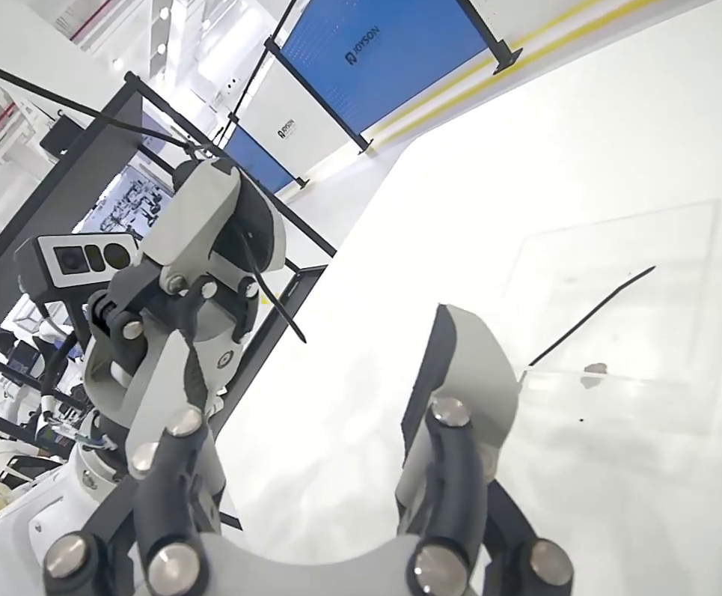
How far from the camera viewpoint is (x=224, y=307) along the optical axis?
164mm

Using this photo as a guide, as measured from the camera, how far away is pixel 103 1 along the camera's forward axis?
143.38 inches

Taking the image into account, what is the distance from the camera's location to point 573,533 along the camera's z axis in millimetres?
161

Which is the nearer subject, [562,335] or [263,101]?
[562,335]

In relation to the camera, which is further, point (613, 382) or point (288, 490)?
point (288, 490)

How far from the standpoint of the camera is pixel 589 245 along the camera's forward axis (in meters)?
0.252

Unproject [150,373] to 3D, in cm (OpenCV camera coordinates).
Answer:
(-8.7, 3.3, 13.7)

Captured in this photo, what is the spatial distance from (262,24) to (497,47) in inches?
151.24

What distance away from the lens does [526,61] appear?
198.3cm

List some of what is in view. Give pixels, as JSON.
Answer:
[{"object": "clear thin sheet", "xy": [669, 365]}, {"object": "strap", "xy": [56, 99]}]

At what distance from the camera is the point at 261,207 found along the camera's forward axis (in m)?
0.135

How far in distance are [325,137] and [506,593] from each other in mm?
3560

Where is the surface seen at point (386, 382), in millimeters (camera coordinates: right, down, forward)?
(20, 78, 307)

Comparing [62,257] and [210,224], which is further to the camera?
[62,257]

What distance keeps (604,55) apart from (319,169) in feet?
11.557

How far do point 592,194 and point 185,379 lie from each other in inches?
11.87

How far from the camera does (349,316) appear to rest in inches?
16.61

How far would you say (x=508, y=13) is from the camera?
1.924 meters
